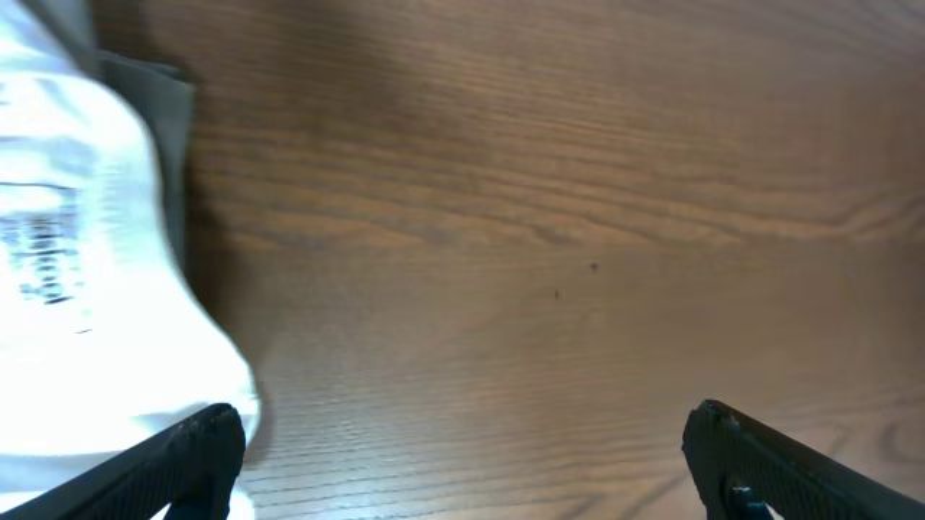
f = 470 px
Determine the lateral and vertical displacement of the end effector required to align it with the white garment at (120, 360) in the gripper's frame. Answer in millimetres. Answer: left by 121, down by 31
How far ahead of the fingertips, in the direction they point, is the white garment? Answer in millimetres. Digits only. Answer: 60
